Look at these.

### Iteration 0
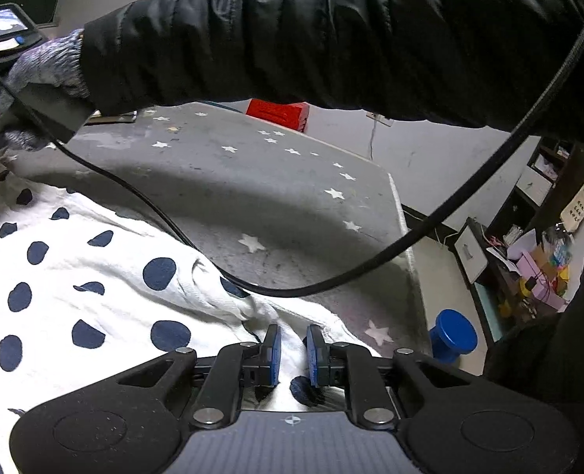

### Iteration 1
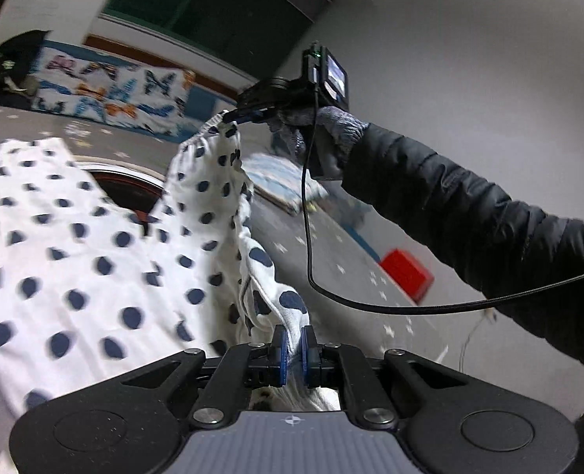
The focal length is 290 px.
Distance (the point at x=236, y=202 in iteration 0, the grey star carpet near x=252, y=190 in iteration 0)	3.4 centimeters.
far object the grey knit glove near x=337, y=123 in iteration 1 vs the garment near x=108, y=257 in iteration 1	The grey knit glove.
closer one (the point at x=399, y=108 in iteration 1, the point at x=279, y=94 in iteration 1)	The point at x=279, y=94 in iteration 1.
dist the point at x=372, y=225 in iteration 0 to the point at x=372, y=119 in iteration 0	158.4 centimeters.
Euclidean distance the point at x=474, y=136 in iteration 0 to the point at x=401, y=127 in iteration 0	53.8 centimeters.
